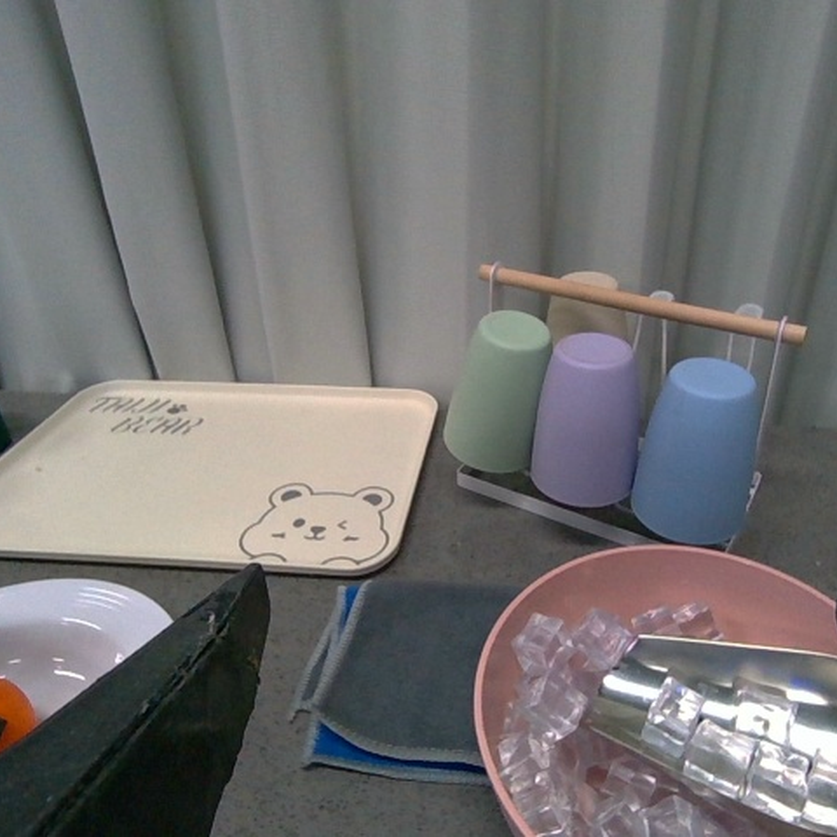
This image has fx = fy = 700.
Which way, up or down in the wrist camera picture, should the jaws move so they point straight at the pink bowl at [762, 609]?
Down

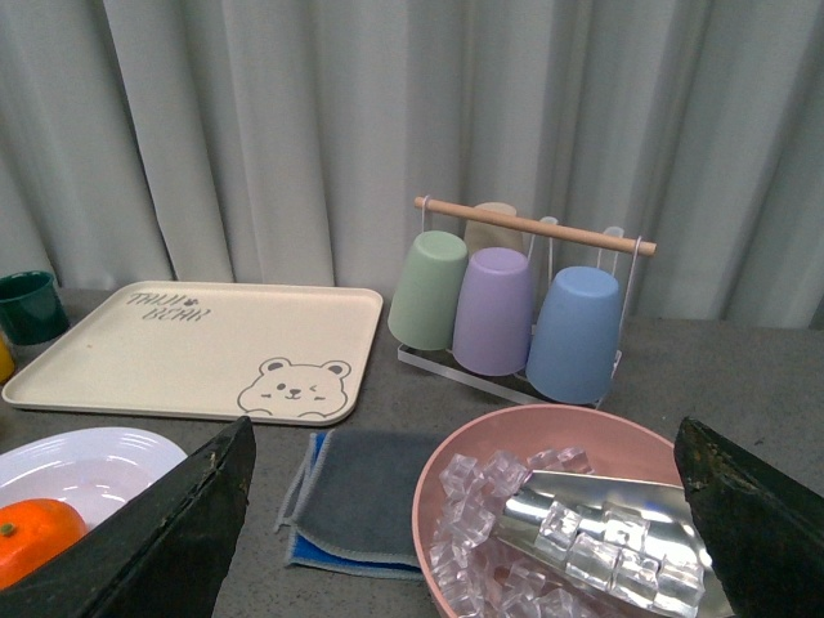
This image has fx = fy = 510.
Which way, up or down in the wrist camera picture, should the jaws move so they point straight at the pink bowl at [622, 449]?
Down

